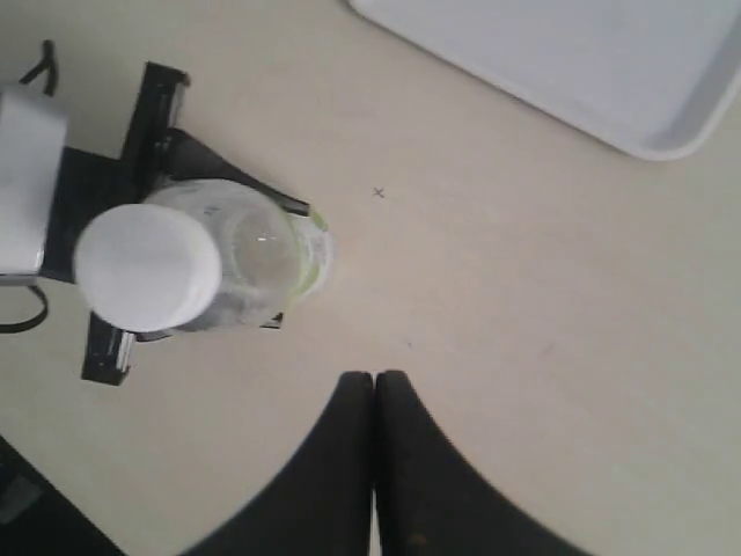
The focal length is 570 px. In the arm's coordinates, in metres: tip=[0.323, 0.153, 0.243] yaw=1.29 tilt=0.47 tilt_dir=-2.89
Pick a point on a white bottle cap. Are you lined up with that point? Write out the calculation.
White bottle cap: pixel (147, 261)
Going straight down, the gripper lands at: (463, 324)
Gap right in the picture: about -0.081 m
Gap up in the picture: about 0.033 m
Picture right, in the arm's axes = (cos(yaw), sin(yaw)) = (cos(1.29), sin(1.29)) = (0.277, 0.961)
Picture up, in the arm's axes = (-sin(yaw), cos(yaw)) = (-0.961, 0.277)
Move = gap right * picture right + gap up * picture up = -0.081 * (0.277, 0.961) + 0.033 * (-0.961, 0.277) = (-0.054, -0.069) m
Target = tip + move = (0.323, 0.153) + (-0.054, -0.069) = (0.269, 0.084) m
Distance to move = sqrt((-0.054)^2 + (-0.069)^2) = 0.088 m
Lined up (within 0.02 m)? 0.088 >= 0.02, so no
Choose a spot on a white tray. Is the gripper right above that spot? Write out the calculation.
White tray: pixel (642, 74)
Going straight down, the gripper lands at: (463, 324)
Gap right in the picture: about 0.111 m
Gap up in the picture: about 0.163 m
Picture right, in the arm's axes = (cos(yaw), sin(yaw)) = (cos(1.29), sin(1.29)) = (0.277, 0.961)
Picture up, in the arm's axes = (-sin(yaw), cos(yaw)) = (-0.961, 0.277)
Move = gap right * picture right + gap up * picture up = 0.111 * (0.277, 0.961) + 0.163 * (-0.961, 0.277) = (-0.126, 0.152) m
Target = tip + move = (0.323, 0.153) + (-0.126, 0.152) = (0.197, 0.305) m
Distance to move = sqrt((-0.126)^2 + 0.152^2) = 0.197 m
Lined up (within 0.02 m)? 0.197 >= 0.02, so no
